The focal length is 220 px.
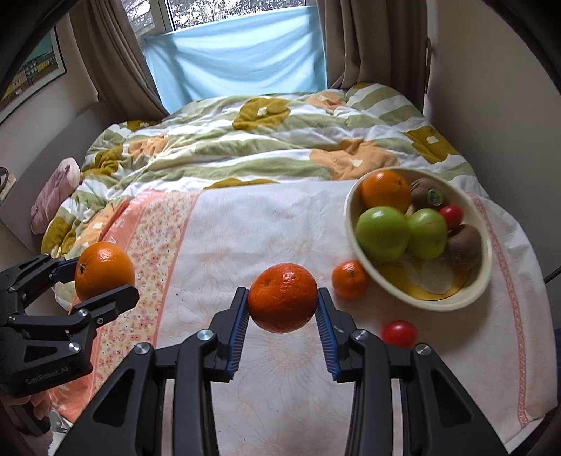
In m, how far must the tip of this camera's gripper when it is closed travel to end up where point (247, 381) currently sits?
0.105

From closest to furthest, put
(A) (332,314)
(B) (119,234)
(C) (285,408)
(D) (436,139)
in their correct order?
1. (A) (332,314)
2. (C) (285,408)
3. (B) (119,234)
4. (D) (436,139)

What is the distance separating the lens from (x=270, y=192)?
0.987 feet

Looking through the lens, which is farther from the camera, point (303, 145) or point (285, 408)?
point (303, 145)

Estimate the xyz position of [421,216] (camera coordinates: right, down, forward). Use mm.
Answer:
(141, -23, 182)

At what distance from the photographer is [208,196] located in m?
0.314

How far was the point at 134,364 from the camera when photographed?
0.165 ft

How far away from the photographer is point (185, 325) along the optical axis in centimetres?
20.2

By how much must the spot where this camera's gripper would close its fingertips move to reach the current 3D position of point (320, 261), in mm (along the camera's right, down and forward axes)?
(41, -13, 98)

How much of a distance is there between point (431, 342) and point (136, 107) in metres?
1.752

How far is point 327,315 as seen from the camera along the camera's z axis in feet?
0.291

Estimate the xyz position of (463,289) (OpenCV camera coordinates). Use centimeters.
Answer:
(20.0, 5.4, 16.9)

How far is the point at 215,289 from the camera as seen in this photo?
22.4 cm

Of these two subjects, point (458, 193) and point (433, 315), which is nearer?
point (433, 315)

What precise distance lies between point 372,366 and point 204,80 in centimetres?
159.8

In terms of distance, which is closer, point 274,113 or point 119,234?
point 119,234

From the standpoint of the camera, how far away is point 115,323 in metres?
0.207

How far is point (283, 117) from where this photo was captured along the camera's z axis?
2.352 feet

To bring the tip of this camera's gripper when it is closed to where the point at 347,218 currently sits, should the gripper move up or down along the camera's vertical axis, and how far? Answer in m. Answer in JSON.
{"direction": "up", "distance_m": 0.058}

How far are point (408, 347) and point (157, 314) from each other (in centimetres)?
26.4

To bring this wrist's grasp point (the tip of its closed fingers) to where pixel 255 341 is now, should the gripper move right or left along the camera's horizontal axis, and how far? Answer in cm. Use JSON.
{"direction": "left", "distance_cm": 2.5}

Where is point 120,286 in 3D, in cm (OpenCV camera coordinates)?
(-11.3, 3.3, 11.7)

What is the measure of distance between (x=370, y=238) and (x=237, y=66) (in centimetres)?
142.6

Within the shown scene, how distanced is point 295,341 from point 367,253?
0.350 feet

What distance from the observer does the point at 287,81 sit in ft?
3.610

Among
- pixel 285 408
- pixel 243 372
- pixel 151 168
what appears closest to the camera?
pixel 285 408

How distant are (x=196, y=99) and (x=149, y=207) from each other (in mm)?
1307
